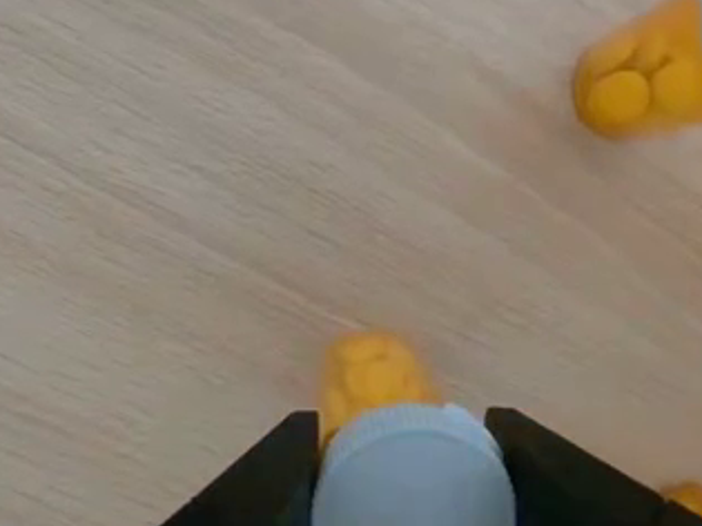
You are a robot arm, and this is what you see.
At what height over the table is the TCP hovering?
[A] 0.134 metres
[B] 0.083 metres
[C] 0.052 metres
C
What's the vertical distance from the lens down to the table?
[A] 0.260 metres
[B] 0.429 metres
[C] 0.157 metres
C
